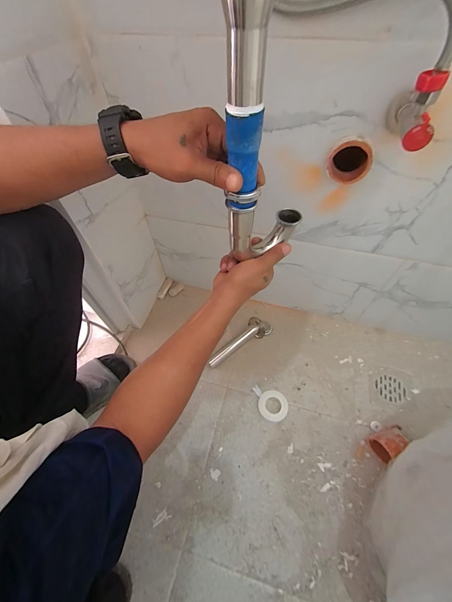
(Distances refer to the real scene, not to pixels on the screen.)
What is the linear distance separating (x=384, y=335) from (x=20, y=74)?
86.4cm

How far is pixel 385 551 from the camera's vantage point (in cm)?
42.5

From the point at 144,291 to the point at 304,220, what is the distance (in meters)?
0.45

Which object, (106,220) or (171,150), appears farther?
(106,220)

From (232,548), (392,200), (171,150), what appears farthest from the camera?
(232,548)

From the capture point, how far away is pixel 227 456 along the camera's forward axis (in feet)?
1.74

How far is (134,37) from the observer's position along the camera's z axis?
343 mm

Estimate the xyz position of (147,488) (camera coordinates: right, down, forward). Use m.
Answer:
(-0.160, 0.383, 0.506)

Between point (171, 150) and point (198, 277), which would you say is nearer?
point (171, 150)

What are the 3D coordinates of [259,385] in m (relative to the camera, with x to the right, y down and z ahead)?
(0.085, 0.211, 0.619)

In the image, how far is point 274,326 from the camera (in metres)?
0.71

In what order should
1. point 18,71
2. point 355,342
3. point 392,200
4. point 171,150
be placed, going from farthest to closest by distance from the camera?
point 355,342, point 392,200, point 18,71, point 171,150

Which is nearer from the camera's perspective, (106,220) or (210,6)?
(210,6)

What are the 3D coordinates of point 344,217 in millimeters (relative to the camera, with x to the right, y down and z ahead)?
(222, -156, 466)

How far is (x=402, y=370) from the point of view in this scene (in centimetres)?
63.6

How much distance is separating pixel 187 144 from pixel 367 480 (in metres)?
0.67

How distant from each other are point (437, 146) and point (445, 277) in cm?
28.2

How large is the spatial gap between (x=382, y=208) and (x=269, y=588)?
682 millimetres

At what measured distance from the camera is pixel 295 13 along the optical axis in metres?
0.28

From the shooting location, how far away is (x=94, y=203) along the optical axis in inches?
17.42

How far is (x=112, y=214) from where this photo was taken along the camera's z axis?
498 mm

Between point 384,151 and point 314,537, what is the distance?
670 millimetres

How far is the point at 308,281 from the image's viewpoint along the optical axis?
626mm
